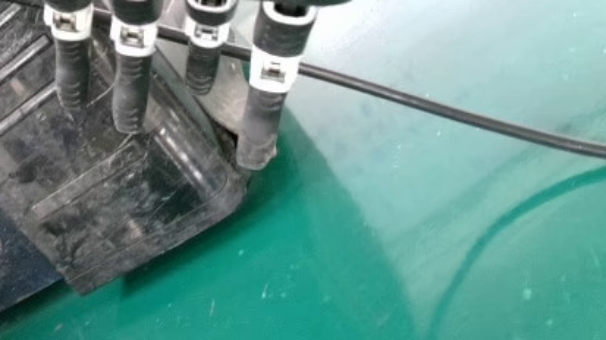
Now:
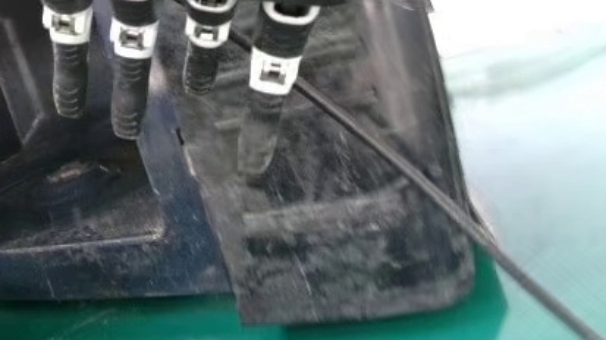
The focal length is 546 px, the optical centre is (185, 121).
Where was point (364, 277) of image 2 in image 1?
[147, 218]
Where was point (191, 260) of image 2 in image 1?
[32, 257]
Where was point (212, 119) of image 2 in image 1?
out of view
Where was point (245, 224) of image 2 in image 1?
[36, 214]
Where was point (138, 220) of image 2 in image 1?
out of view
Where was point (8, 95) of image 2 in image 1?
out of view
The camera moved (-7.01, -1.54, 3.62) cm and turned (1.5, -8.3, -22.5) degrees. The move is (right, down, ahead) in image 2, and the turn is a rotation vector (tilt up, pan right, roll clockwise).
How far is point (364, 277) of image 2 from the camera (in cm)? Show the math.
In image 1: (147, 218)
Lens distortion: too large to triangulate
Estimated depth ≈ 20.7 cm
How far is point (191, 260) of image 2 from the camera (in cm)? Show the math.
In image 1: (32, 257)
Lens distortion: too large to triangulate
Estimated depth ≈ 26.6 cm
